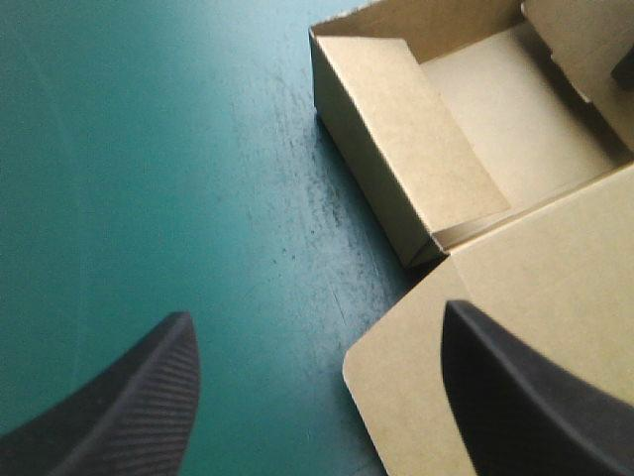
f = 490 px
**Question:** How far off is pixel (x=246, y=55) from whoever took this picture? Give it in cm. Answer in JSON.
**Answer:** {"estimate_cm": 50.5}

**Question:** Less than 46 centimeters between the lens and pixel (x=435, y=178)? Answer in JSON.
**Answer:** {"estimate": true}

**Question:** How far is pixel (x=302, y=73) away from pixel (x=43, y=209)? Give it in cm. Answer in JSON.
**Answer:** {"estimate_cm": 27.4}

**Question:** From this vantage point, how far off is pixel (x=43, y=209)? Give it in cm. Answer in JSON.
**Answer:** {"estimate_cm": 44.3}

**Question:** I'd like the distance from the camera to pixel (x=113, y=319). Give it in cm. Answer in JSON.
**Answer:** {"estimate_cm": 40.6}

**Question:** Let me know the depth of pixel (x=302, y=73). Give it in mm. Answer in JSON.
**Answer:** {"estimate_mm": 495}

